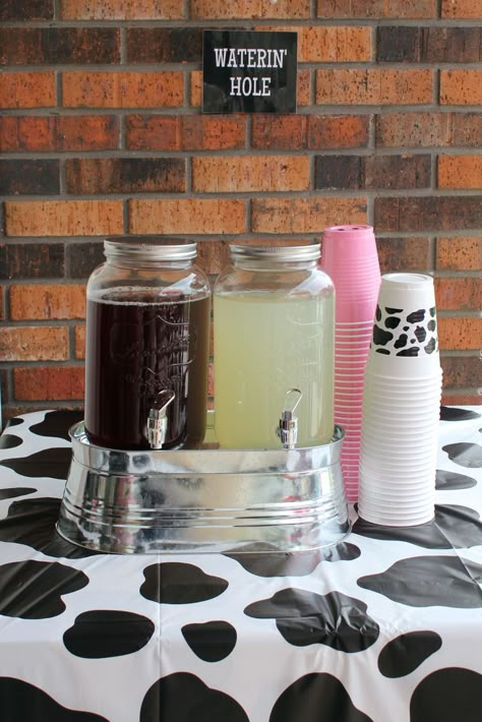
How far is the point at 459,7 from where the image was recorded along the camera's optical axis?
1.83m

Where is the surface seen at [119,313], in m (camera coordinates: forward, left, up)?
(1.07, 0.14, 0.05)

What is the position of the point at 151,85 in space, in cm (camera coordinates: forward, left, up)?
(182, 18, 53)

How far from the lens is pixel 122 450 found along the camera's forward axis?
107cm

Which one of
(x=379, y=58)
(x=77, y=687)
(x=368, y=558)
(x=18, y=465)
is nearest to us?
(x=77, y=687)

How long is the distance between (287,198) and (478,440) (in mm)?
655

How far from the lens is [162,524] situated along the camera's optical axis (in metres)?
1.07

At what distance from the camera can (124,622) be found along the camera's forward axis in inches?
35.9

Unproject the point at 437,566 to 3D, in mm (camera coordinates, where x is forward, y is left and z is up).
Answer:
(1043, -219, -229)

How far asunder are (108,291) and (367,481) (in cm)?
39

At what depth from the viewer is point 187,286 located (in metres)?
1.11

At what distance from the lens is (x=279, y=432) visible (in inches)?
42.6

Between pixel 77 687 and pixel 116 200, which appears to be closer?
pixel 77 687

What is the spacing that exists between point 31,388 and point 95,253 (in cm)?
32

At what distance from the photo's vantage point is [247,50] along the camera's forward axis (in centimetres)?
181

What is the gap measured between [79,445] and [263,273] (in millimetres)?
298

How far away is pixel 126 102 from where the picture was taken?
183 centimetres

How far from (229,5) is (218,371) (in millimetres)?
945

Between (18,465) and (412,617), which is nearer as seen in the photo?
(412,617)

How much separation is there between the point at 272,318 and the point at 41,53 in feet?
3.27

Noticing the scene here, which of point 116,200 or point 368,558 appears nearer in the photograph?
point 368,558

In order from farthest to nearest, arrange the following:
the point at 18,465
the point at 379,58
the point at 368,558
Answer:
the point at 379,58 → the point at 18,465 → the point at 368,558

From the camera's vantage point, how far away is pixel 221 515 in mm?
1067
